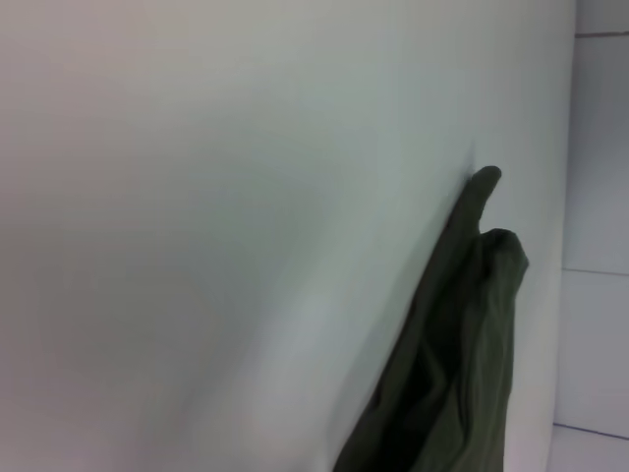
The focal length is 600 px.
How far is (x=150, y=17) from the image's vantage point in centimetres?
9.9

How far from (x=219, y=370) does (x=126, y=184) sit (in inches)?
1.90

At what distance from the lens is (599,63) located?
0.852 metres

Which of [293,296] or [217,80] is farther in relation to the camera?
[293,296]

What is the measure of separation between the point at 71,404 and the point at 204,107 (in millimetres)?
58

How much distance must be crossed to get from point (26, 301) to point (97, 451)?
0.099ft

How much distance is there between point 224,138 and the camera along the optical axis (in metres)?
0.121

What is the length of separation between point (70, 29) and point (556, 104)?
723 millimetres

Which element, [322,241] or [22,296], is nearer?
[22,296]

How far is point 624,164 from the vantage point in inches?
35.20

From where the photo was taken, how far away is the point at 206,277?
120mm

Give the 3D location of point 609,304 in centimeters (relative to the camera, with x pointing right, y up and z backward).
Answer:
(50.5, -10.8, -101.1)

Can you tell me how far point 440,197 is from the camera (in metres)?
0.285

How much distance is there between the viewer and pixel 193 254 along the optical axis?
11.5 centimetres

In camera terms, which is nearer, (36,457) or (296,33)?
(36,457)

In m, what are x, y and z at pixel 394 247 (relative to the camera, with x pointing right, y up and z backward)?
(0.033, -0.003, -0.227)

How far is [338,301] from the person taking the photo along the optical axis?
0.183 meters

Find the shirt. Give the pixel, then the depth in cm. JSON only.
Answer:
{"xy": [452, 365], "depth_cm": 25.4}
